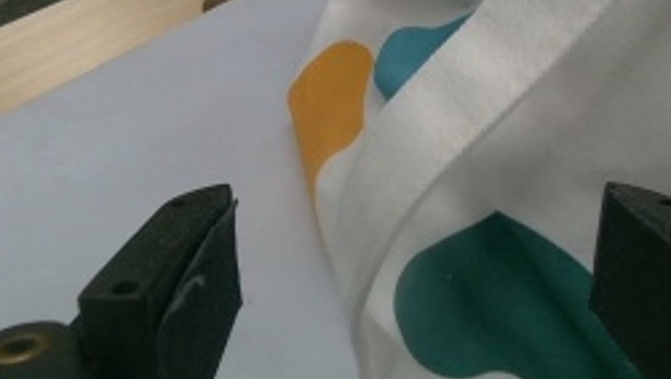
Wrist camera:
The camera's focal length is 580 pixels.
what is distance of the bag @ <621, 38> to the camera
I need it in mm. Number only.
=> 148
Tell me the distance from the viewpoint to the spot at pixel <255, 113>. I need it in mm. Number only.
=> 324
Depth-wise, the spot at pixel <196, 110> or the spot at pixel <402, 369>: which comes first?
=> spot at pixel <402, 369>
